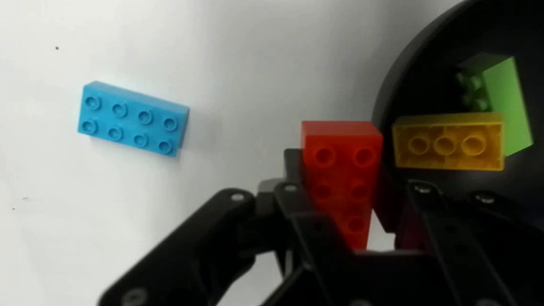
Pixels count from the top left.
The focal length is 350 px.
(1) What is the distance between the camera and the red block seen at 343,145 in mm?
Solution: Depth: 149 mm.
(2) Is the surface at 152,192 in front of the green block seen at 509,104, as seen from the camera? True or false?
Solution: False
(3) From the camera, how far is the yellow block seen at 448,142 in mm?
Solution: Roughly 219 mm.
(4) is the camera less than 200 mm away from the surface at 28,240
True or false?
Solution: False
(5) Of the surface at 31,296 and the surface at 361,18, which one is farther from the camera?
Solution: The surface at 31,296, by depth.
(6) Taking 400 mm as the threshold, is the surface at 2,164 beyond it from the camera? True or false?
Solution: False
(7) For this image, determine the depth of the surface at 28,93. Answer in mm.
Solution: 245 mm.
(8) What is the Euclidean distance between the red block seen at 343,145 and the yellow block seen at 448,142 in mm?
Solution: Approximately 106 mm.
